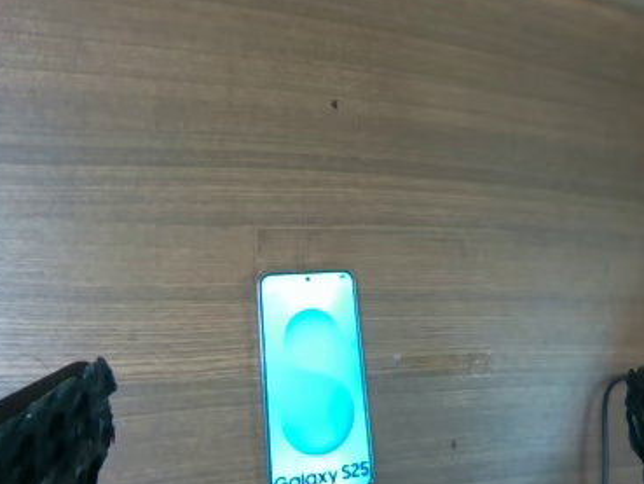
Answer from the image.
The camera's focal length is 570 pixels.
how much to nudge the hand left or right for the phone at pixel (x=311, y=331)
Left: 1.8in.
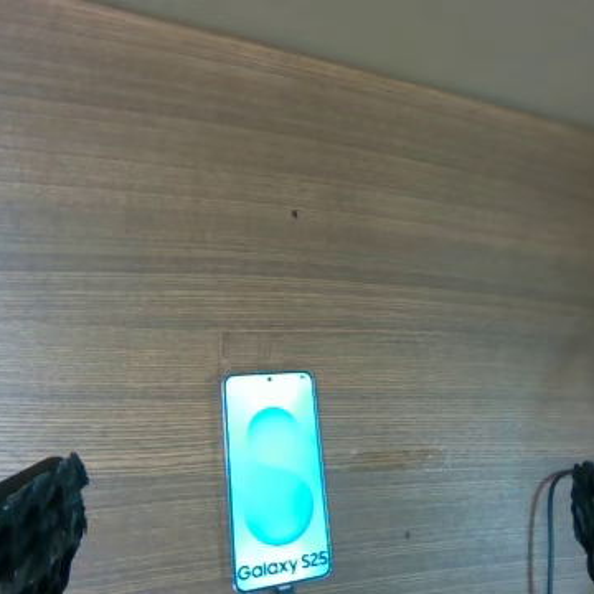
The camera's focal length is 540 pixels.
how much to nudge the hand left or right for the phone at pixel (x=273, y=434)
Left: 1.8in.
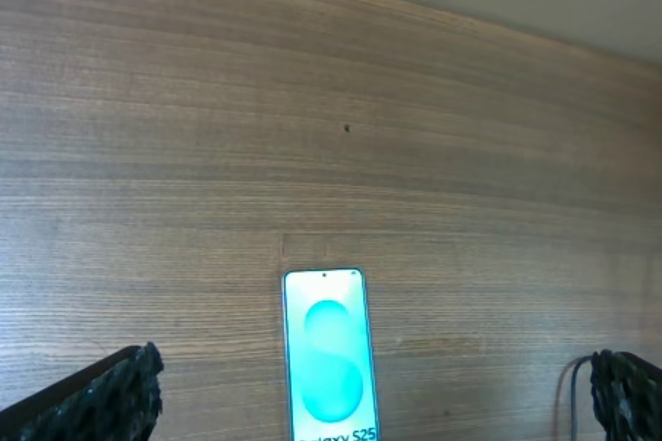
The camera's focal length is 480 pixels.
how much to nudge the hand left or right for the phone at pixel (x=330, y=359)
Left: 1.7in.
